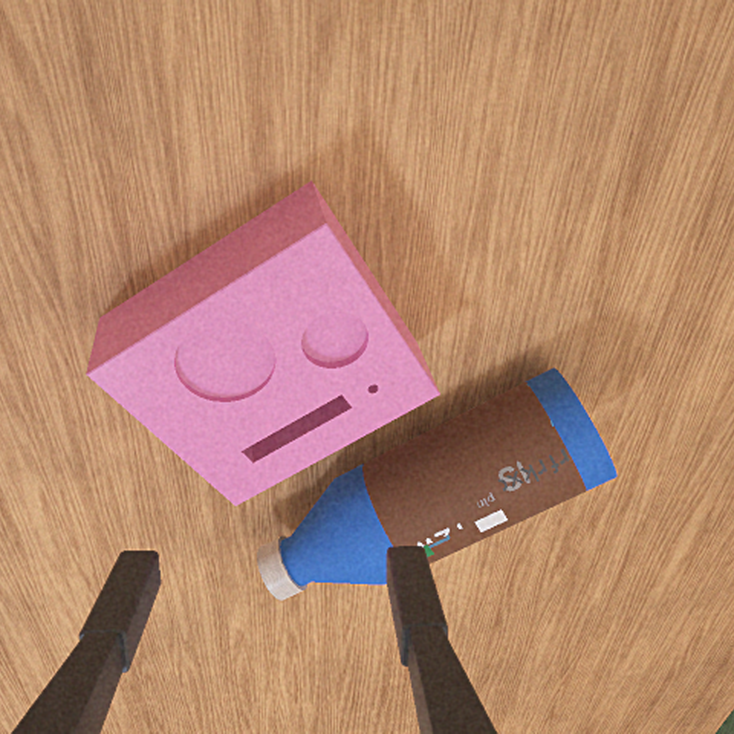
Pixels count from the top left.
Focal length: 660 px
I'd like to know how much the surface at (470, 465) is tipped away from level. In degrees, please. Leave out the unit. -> 59
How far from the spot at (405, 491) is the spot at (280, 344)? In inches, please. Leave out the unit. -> 4.0
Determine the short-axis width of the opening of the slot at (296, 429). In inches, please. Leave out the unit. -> 0.4
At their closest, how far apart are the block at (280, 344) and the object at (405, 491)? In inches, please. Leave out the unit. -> 1.4
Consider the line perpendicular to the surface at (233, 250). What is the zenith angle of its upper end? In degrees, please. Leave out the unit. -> 90
